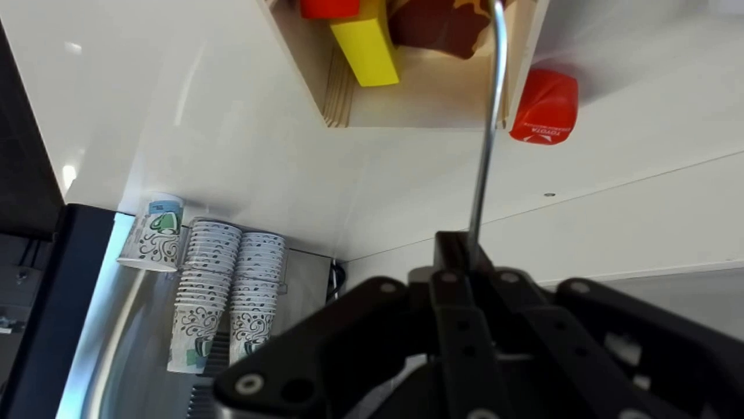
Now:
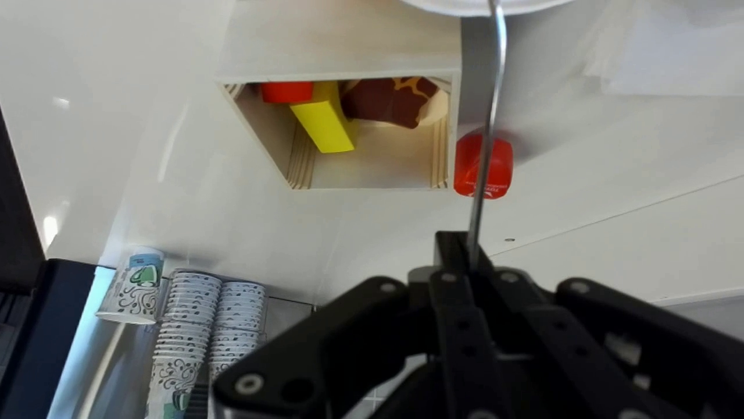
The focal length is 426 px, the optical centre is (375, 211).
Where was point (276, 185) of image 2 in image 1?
[304, 128]
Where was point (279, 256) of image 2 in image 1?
[302, 206]
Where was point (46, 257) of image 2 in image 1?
[65, 202]
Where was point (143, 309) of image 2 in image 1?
[164, 257]
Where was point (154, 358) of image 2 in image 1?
[176, 305]
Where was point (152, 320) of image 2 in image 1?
[173, 267]
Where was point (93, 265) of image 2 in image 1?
[112, 211]
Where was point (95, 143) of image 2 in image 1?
[109, 75]
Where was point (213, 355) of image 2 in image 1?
[233, 304]
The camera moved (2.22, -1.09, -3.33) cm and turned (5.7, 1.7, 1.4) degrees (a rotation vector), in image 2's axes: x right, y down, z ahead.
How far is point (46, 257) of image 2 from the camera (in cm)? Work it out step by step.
Match in image 1: (65, 202)
Lens distortion: small
Corrected for the turn = (65, 202) rotated by (-5.7, -1.7, -1.4) degrees = (44, 253)
Disparity in y = 253 - 257 = -4 px, too small to triangulate
Depth ≈ 82.8 cm
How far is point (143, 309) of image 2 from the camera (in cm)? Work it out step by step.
Match in image 1: (164, 257)
Lens distortion: small
Corrected for the turn = (164, 257) rotated by (-5.7, -1.7, -1.4) degrees = (146, 307)
Disparity in x = 146 - 143 = 3 px, too small to triangulate
Depth ≈ 68.2 cm
